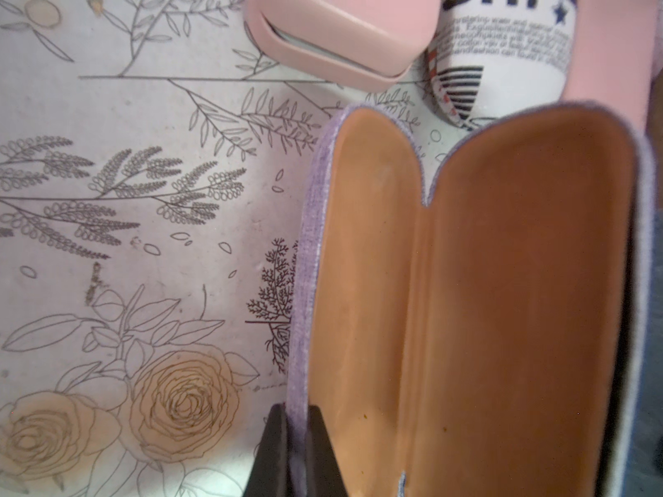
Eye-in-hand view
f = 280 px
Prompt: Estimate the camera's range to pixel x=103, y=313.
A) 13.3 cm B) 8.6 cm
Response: B

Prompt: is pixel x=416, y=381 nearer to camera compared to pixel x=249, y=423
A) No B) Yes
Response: A

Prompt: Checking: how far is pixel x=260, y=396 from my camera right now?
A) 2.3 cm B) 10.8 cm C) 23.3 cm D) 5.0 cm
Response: B

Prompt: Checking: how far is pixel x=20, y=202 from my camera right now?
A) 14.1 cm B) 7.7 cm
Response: B

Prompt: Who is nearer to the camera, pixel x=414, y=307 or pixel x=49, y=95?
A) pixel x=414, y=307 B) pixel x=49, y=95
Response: B

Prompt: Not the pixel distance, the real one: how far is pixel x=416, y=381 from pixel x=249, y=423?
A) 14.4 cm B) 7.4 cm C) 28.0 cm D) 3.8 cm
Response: B

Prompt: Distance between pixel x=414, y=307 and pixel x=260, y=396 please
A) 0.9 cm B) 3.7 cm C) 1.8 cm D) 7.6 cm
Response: D

